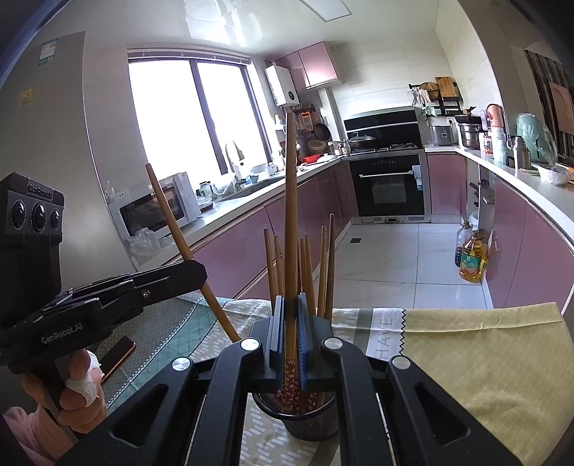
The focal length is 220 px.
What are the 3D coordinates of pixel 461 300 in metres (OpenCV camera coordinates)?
(1.086, 0.331, 1.042)

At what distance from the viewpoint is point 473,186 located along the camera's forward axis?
4.200 ft

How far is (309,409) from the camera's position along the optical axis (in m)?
0.155

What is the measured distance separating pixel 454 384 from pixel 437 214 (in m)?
2.248

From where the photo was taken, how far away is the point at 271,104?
6.800ft

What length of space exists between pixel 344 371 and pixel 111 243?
2.192 feet

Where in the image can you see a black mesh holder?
(309, 418)

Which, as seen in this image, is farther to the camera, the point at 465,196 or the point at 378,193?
the point at 378,193

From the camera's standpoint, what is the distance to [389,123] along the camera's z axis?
6.625ft

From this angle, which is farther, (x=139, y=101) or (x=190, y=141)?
(x=190, y=141)

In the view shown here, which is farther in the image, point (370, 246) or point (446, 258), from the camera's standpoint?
point (370, 246)

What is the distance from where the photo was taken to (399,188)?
199.8 cm

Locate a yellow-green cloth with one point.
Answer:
[484, 351]

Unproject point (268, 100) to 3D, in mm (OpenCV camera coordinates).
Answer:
(-217, -1641, 2044)

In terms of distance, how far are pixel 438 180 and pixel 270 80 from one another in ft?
6.907

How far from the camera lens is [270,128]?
7.102 feet

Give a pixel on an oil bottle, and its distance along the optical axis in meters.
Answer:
[472, 260], 1.066 meters

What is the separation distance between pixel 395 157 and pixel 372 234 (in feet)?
2.731

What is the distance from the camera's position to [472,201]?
1.329m

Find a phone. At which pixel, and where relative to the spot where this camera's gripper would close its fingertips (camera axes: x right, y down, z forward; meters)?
(117, 355), offset (-0.403, 0.215, 0.224)

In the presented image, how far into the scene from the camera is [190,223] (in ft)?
3.291
